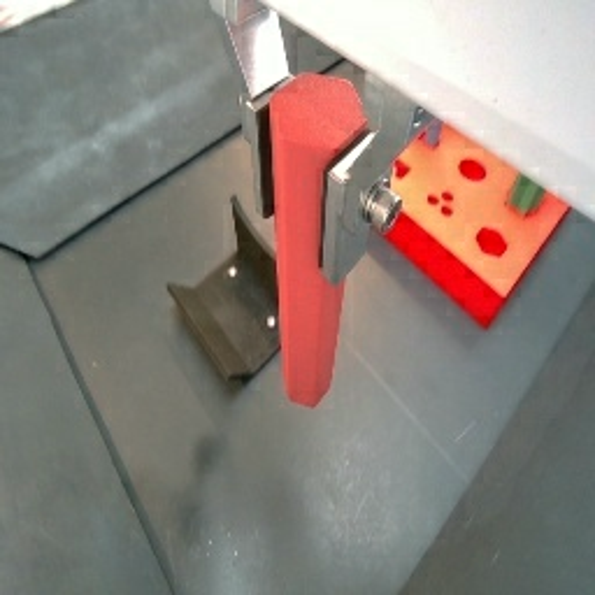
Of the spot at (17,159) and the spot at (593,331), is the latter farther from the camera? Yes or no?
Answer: no
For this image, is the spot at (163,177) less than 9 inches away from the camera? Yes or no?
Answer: no
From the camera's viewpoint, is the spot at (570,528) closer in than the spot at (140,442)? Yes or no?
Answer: yes
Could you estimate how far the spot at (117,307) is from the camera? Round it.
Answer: Close to 18 inches.
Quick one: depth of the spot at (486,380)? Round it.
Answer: Roughly 15 inches from the viewpoint.
